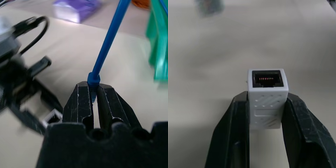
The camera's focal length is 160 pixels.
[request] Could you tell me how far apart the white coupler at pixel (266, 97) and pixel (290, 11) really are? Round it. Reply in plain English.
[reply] I'd say 7in.
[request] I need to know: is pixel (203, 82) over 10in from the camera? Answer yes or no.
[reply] No
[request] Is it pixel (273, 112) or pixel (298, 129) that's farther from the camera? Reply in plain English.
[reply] Probably pixel (273, 112).
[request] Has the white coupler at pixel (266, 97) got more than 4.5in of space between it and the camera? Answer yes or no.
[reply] No
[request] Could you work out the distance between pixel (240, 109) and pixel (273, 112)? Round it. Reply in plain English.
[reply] Around 1in.
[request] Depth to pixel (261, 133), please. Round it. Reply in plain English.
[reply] 4in.
